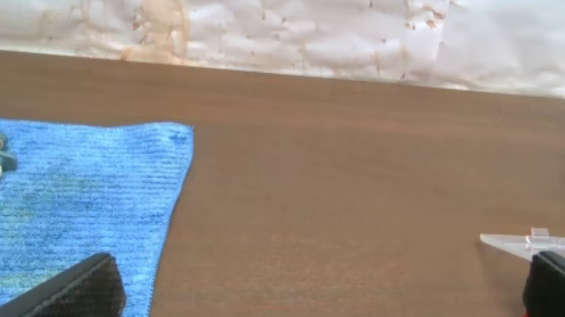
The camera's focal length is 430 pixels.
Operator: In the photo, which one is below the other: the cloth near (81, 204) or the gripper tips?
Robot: The gripper tips
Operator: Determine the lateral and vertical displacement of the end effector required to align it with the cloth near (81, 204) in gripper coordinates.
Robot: 19.9 cm left, 13.8 cm down
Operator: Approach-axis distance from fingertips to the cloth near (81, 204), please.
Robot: 19.4 cm
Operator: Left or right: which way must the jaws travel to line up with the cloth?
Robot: Left
